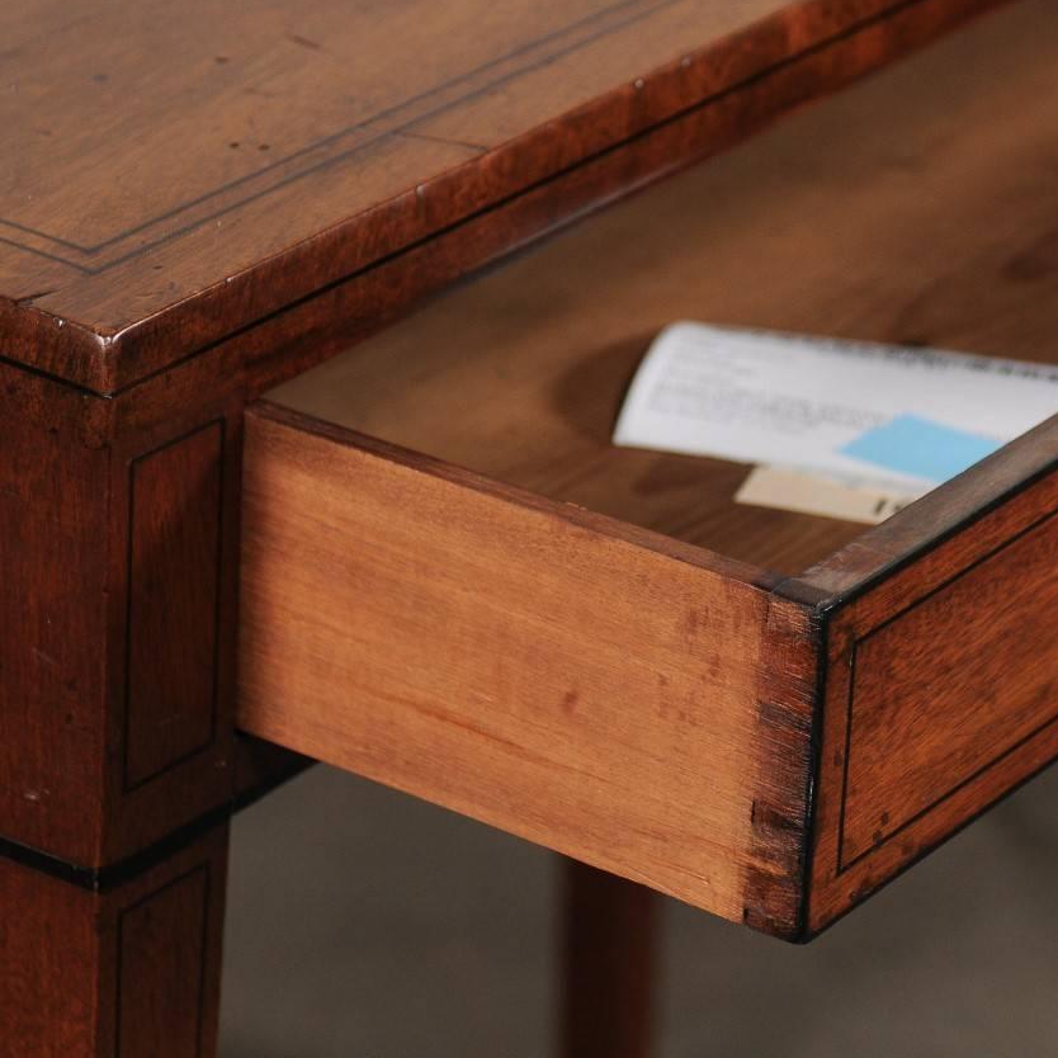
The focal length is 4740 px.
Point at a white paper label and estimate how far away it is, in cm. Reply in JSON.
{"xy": [835, 405], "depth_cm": 108.3}
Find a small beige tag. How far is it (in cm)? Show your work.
Position in the image: (822, 496)
Opposite edges: (737, 487), (916, 500)
Apparent size = √((916 − 737)² + (500 − 487)²) = 179 px
Actual size ≈ 4.0 cm
Depth = focal length × actual size / apparent size = 4740 × 4.0 / 179 = 105.9 cm
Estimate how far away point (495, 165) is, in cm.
98.0
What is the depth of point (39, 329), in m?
0.907
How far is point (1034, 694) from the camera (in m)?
0.982
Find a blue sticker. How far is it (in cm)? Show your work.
Position in the image: (920, 447)
Opposite edges: (842, 445), (995, 452)
Apparent size = √((995 − 842)² + (452 − 445)²) = 153 px
Actual size ≈ 3.4 cm
Depth = focal length × actual size / apparent size = 4740 × 3.4 / 153 = 105.3 cm
